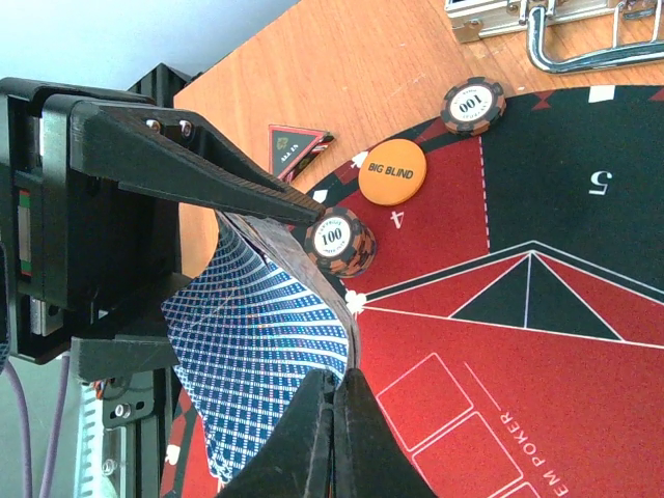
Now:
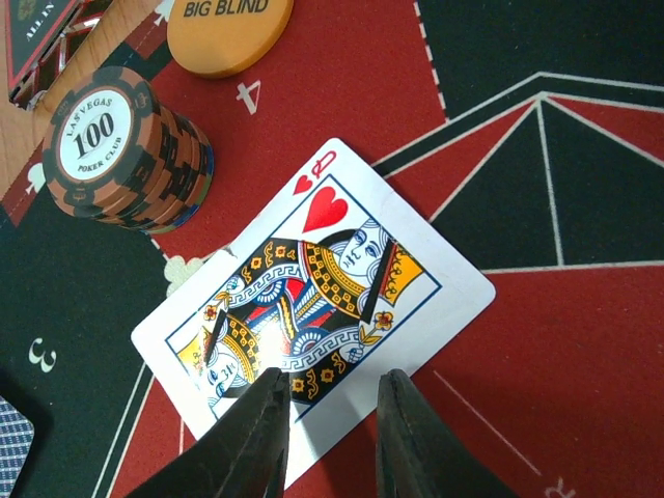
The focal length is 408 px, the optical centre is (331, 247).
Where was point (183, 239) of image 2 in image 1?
[356, 283]
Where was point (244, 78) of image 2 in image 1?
[396, 208]
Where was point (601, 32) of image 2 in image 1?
[563, 228]
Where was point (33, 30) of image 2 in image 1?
[285, 157]
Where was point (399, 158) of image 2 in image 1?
[464, 266]
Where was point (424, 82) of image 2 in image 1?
[481, 232]
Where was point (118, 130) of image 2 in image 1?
[343, 237]
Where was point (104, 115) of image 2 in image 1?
[337, 229]
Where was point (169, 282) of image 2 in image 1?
[347, 302]
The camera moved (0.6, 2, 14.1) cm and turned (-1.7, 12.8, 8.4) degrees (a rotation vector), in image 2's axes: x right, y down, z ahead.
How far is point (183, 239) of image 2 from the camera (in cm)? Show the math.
Same point in image 1: (356, 283)
Lens distortion: small
Corrected for the turn = (356, 283) rotated by (1.7, -12.8, -8.4) degrees = (269, 274)
Shift in x = 269 − 183 = 86 px
Pixels from centre = 269 − 331 = -62 px
Depth = (focal length × move right − pixels from centre × move ahead) ÷ shift = (408 × 0.6 − (-62) × 14.1) ÷ 86 = (244.8 − (-874.2)) ÷ 86 = 1119 ÷ 86 = 13.0 cm
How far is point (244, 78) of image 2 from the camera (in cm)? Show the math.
Same point in image 1: (396, 208)
Lens distortion: small
Corrected for the turn = (396, 208) rotated by (1.7, -12.8, -8.4) degrees = (297, 194)
Shift in y = 194 − 78 = 116 px
Pixels from centre = 194 − 247 = -53 px
Depth = (focal length × move down − pixels from centre × move ahead) ÷ shift = (408 × 2 − (-53) × 14.1) ÷ 116 = (816 − (-747.3)) ÷ 116 = 1563.3 ÷ 116 = 13.5 cm
